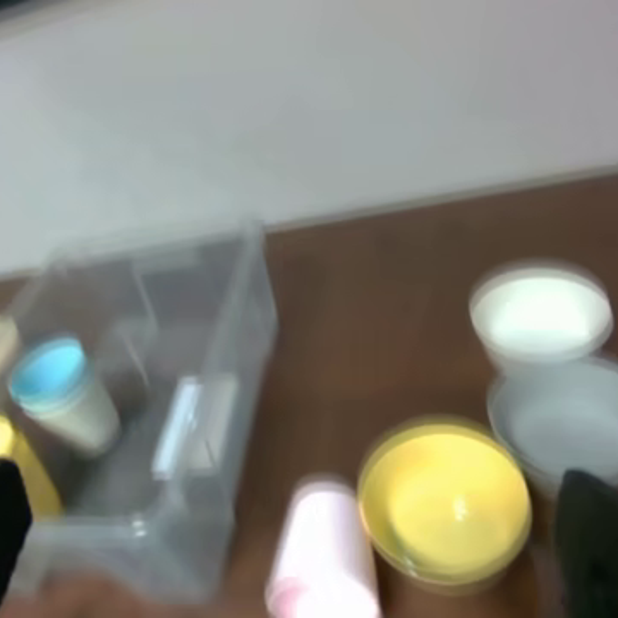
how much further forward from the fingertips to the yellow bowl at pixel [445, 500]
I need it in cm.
26.6 centimetres.
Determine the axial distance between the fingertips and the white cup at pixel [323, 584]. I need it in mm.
189 millimetres.
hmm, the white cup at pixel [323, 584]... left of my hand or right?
Right.
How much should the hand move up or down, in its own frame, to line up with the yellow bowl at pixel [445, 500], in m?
Down by 0.252 metres.
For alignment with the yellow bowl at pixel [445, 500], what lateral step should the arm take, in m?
Right by 0.128 metres.
